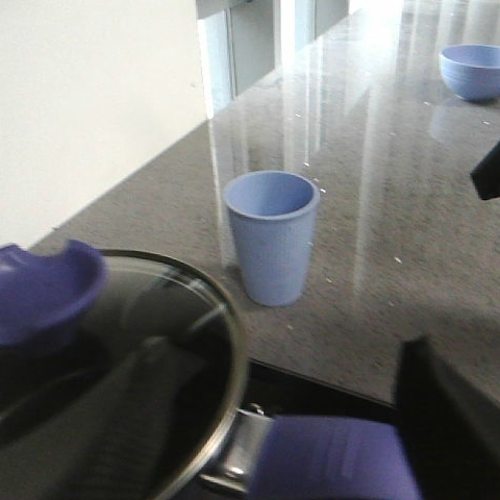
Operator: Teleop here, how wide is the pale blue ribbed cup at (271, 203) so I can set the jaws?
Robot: 7 cm.
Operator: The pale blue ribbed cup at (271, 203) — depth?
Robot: 49 cm.
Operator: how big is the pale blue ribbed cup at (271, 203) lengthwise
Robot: 13 cm.
